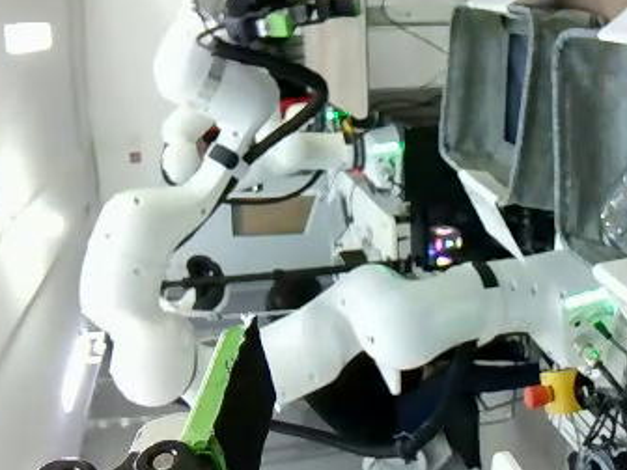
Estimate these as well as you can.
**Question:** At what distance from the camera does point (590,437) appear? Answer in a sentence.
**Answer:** From the viewpoint of this photo, point (590,437) is 97cm away.

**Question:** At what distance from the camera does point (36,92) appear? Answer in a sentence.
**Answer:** Point (36,92) is at a depth of 416cm.

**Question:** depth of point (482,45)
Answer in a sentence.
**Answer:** The picture puts point (482,45) at a depth of 90cm.

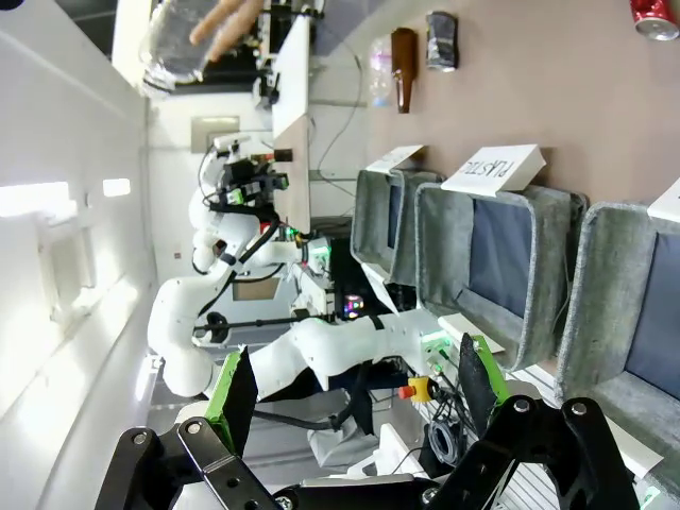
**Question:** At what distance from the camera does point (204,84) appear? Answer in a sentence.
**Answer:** From the viewpoint of this photo, point (204,84) is 529cm away.

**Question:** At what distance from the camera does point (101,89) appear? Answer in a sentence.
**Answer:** Point (101,89) is at a depth of 308cm.

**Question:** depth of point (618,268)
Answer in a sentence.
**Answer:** The picture puts point (618,268) at a depth of 33cm.

